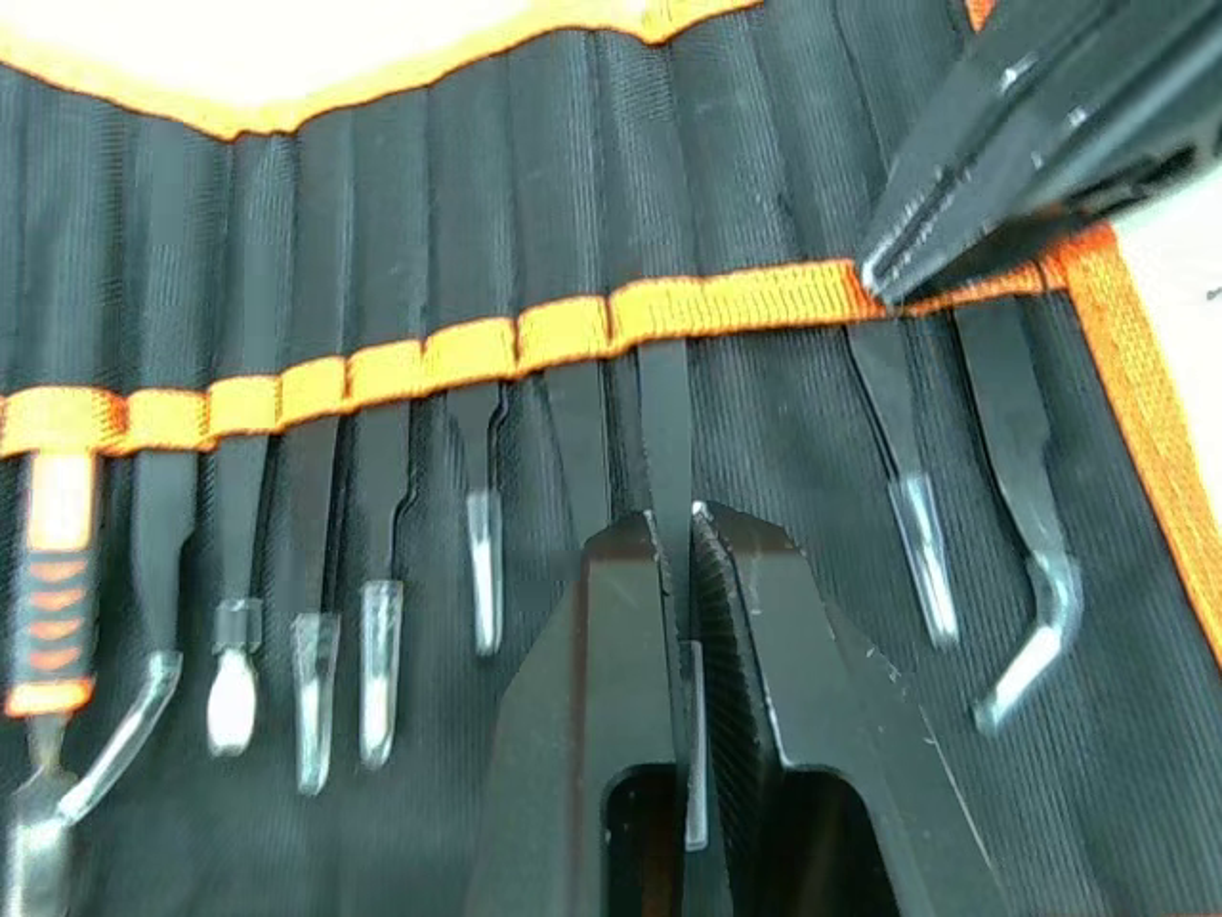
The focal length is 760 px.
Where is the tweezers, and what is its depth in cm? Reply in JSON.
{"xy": [1079, 106], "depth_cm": 8.9}
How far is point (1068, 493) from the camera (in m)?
0.101
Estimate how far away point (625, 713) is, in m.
0.062
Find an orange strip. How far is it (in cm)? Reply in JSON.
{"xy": [1152, 419], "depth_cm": 10.0}
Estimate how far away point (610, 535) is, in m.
0.087
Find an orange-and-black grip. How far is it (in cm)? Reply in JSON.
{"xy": [52, 610], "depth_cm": 11.3}
